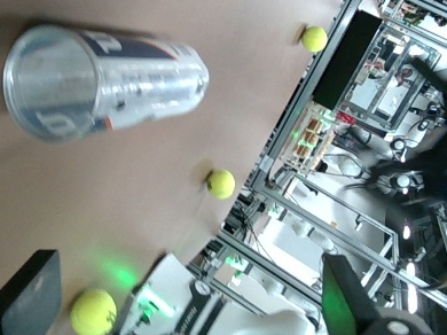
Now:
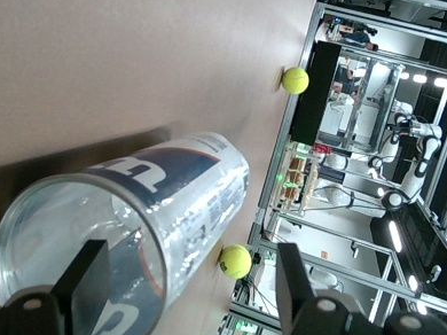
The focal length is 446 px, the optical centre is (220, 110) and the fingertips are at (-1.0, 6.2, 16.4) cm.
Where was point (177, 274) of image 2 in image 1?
[106, 103]
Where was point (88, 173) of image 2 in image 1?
[71, 30]
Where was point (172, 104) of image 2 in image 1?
[161, 17]
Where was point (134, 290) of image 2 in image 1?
[80, 115]
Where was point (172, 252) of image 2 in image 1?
[107, 93]
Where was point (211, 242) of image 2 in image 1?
[148, 108]
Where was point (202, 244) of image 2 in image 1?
[135, 98]
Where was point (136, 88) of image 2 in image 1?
out of view
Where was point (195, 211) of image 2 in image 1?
[136, 77]
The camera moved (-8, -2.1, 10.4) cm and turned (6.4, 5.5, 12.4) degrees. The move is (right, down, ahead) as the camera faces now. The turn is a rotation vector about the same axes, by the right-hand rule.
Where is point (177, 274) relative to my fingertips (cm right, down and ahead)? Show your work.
In image 1: (106, 103)
Lens distortion: small
Without the rotation = (106, 103) rotated by (-6.4, -5.5, -12.4) degrees = (65, 184)
Shift in x = 65 - 177 = -112 px
Pixels from centre = 65 - 220 = -155 px
Depth = (focal length × move right - pixels from centre × move ahead) / shift = (446 × (-8) - (-155) × 10.4) / (-112) = (-3568 - (-1612)) / (-112) = -1956 / (-112) = 17.5 cm
Right of the camera = (x - centre x) × depth / focal length = (177 - 220) × 17.5 / 446 = -1.7 cm
Down from the camera = (y - centre y) × depth / focal length = (274 - 110) × 17.5 / 446 = 6.4 cm
Offset = (right, down, depth) - fingertips = (-1.7, 6.4, 17.5) - (-1.0, 6.2, 16.4) = (-0.7, 0.2, 1.1) cm
Would closing now pinch that exact spot? maybe
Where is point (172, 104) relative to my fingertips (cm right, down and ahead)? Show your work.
In image 1: (161, 17)
Lens distortion: small
Without the rotation = (161, 17) rotated by (-6.4, -5.5, -12.4) degrees = (105, 86)
Shift in x = 105 - 172 = -67 px
Pixels from centre = 105 - 220 = -115 px
Depth = (focal length × move right - pixels from centre × move ahead) / shift = (446 × (-8) - (-115) × 10.4) / (-67) = (-3568 - (-1196)) / (-67) = -2372 / (-67) = 35.4 cm
Right of the camera = (x - centre x) × depth / focal length = (172 - 220) × 35.4 / 446 = -3.8 cm
Down from the camera = (y - centre y) × depth / focal length = (104 - 110) × 35.4 / 446 = -0.5 cm
Offset = (right, down, depth) - fingertips = (-3.8, -0.5, 35.4) - (-1.0, 6.2, 16.4) = (-2.8, -6.7, 19.0) cm
Would closing now pinch that exact spot? no
